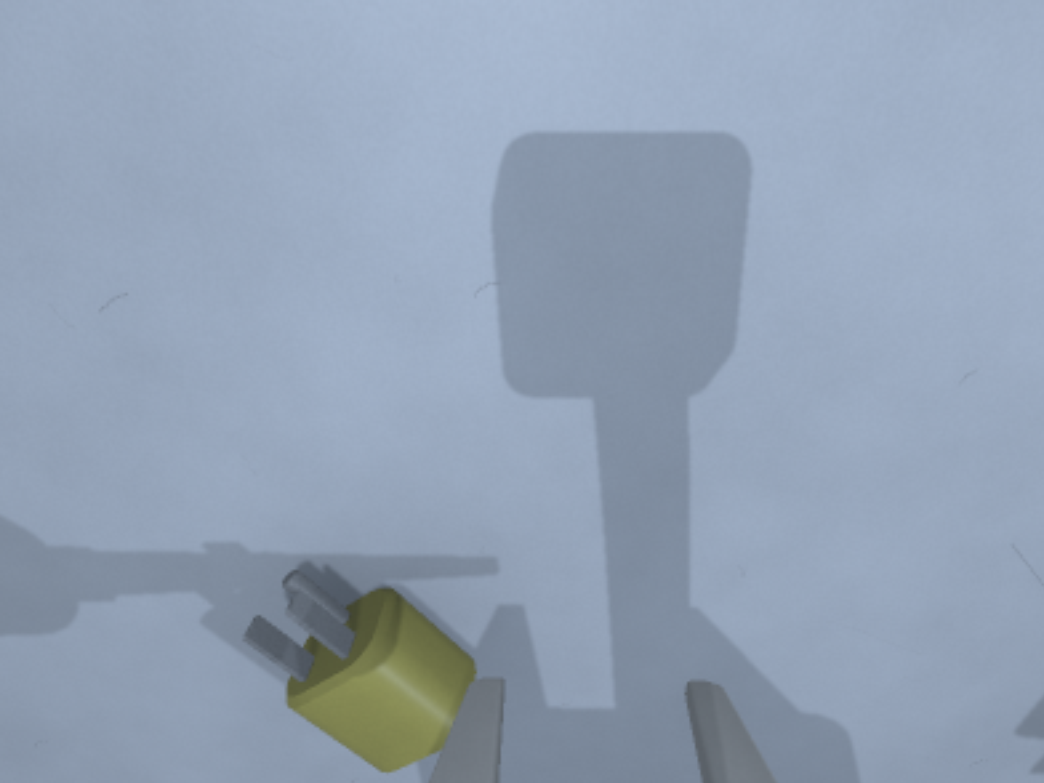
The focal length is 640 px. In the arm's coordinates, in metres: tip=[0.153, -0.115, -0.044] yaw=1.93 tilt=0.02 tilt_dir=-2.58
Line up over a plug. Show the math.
Plug: at (371, 672)
Going straight down, the gripper lands at: (586, 563)
Gap right in the picture ≈ -0.044 m
Gap up in the picture ≈ -0.009 m
Picture right, in the arm's axes = (cos(yaw), sin(yaw)) = (cos(1.93), sin(1.93)) = (-0.352, 0.936)
Picture up, in the arm's axes = (-sin(yaw), cos(yaw)) = (-0.936, -0.352)
Move = gap right * picture right + gap up * picture up = -0.044 * (-0.352, 0.936) + (-0.009) * (-0.936, -0.352) = (0.024, -0.038) m
New position = tip + move = (0.153, -0.115) + (0.024, -0.038) = (0.177, -0.153) m
Distance to move = sqrt(0.024^2 + (-0.038)^2) = 0.045 m
Lined up before the move (within 0.02 m)? 0.045 >= 0.02, so no
